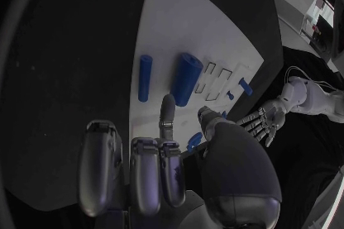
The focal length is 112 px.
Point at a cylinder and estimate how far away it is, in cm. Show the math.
Position in the image: (185, 78)
Edge pixels: (173, 75), (195, 85)
Apparent span = √((195 - 173)² + (85 - 75)²) = 24 px
Physical span ≈ 3.0 cm
Distance from the camera = focal length × physical span / apparent span = 112 × 3.0 / 24 = 14.0 cm
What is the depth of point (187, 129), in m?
0.300
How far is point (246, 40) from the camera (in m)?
0.184
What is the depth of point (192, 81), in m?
0.142
